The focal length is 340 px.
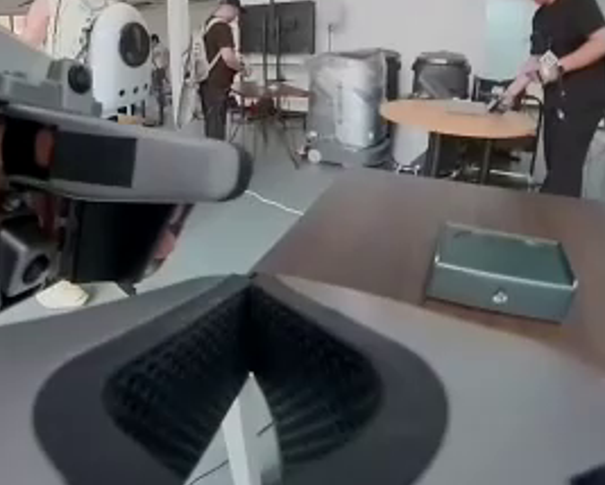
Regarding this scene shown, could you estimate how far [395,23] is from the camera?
3.497 metres

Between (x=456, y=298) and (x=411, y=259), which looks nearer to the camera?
(x=456, y=298)

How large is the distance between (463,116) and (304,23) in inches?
112.42

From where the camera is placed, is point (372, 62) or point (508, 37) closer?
point (372, 62)

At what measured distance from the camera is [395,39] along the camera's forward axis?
11.773 ft

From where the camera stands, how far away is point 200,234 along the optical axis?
7.529 ft

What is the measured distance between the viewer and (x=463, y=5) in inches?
122.67

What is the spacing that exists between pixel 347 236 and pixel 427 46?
373.9 cm

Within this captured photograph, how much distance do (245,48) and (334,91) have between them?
2.238 metres

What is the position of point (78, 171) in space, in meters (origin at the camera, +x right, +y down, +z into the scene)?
(-0.088, -0.023, 0.116)

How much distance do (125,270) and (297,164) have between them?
3076 millimetres

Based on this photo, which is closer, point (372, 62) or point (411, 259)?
point (411, 259)

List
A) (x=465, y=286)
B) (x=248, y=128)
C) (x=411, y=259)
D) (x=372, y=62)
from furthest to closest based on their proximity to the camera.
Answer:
(x=248, y=128), (x=372, y=62), (x=411, y=259), (x=465, y=286)

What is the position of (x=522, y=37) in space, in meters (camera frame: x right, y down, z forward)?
(3.971, -3.149, 4.776)

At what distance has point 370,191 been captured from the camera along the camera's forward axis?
0.998 metres

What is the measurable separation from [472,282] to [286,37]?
14.185 feet

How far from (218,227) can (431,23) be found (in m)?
3.324

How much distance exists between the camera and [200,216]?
2480 mm

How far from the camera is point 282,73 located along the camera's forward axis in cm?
426.5

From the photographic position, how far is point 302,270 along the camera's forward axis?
700mm

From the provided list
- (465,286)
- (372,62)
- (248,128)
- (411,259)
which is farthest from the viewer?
(248,128)

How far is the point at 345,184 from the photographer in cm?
103.7

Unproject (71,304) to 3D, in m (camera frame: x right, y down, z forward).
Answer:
(-1.143, 0.392, 1.591)
